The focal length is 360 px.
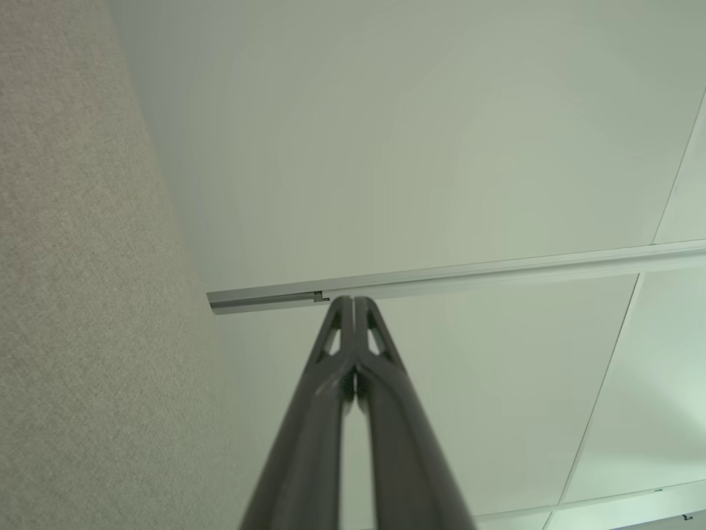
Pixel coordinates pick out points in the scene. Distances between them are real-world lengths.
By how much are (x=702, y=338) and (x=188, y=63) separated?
1457 mm

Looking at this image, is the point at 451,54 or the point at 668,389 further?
the point at 668,389

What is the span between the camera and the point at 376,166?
2.265 ft

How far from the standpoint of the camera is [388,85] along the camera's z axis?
627 millimetres

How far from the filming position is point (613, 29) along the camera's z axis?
610 mm

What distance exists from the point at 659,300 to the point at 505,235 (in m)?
0.515

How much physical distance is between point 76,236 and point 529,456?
4.559 ft

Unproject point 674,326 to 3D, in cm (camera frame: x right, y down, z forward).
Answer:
(90.3, 17.2, 95.9)

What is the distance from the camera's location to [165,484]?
280 mm

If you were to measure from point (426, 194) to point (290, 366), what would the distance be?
530 millimetres

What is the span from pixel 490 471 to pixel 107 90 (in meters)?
1.401

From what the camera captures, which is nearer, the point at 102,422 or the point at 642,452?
the point at 102,422

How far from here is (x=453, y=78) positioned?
63.1 centimetres

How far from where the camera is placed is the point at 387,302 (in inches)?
33.25

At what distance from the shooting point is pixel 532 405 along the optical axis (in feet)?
3.462

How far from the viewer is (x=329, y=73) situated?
24.11 inches

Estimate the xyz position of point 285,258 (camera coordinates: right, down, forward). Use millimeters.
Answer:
(-141, -14, 763)

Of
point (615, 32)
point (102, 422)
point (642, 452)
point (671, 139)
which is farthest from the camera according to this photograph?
point (642, 452)

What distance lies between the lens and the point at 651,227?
0.801 meters

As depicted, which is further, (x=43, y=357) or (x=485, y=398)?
(x=485, y=398)

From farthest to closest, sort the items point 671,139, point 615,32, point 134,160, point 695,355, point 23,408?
point 695,355 → point 671,139 → point 615,32 → point 134,160 → point 23,408

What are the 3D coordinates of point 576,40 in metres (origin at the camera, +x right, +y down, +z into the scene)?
(0.386, -0.390, 0.614)

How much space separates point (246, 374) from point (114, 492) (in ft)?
2.319
